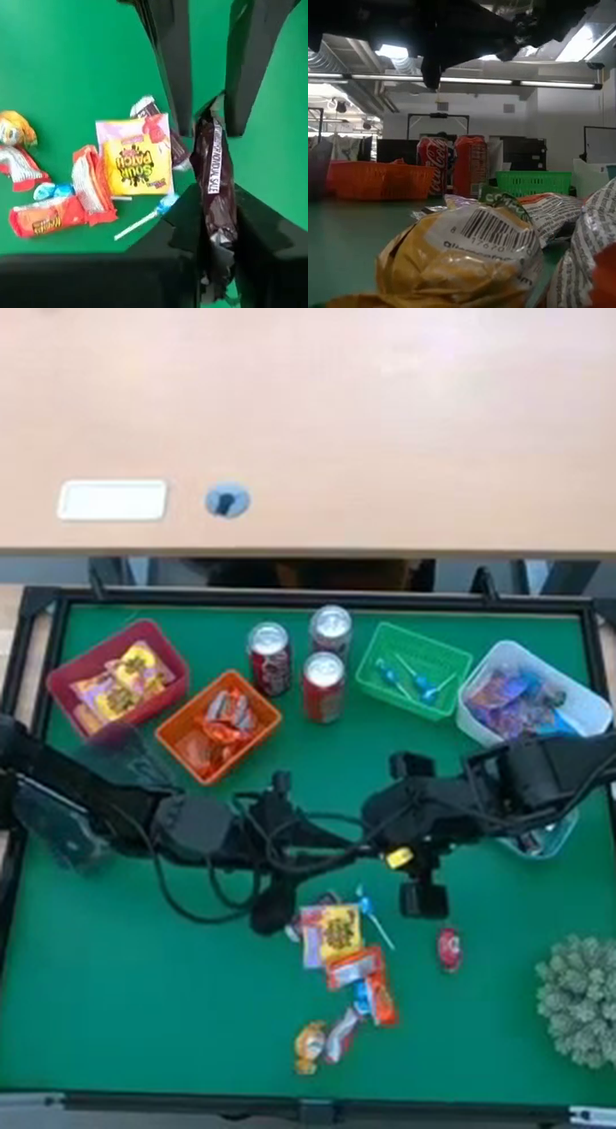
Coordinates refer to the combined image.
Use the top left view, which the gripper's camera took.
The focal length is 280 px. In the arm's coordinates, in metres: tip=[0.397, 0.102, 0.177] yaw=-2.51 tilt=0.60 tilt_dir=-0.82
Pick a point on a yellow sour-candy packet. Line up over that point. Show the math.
Yellow sour-candy packet: pixel (135, 162)
Going straight down, the gripper lands at: (210, 200)
Gap right in the picture ≈ -0.071 m
Gap up in the picture ≈ 0.047 m
Picture right, in the arm's axes = (cos(yaw), sin(yaw)) = (cos(-2.51), sin(-2.51)) = (-0.807, -0.590)
Picture up, in the arm's axes = (-sin(yaw), cos(yaw)) = (0.590, -0.807)
Move = gap right × picture right + gap up × picture up = -0.071 × (-0.807, -0.590) + 0.047 × (0.590, -0.807) = (0.085, 0.004) m
Goal = tip + move = (0.397, 0.102) + (0.085, 0.004) = (0.482, 0.106) m
Distance to move = √(0.085² + 0.004²) = 0.085 m
Lined up before the move (within 0.02 m)? 0.085 ≥ 0.02, so no
